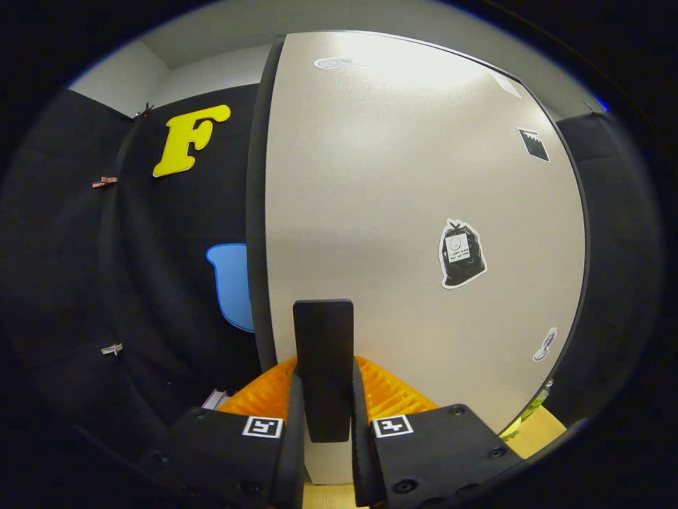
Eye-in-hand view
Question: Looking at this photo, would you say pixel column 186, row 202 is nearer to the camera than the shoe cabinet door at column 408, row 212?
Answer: no

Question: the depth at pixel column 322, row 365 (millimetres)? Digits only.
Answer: 111

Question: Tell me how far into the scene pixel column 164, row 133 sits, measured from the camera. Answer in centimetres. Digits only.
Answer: 56.4

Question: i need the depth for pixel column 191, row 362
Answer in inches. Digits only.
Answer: 22.0

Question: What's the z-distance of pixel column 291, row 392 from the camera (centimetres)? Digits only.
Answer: 9.5

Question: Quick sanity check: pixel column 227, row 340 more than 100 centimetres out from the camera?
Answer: no

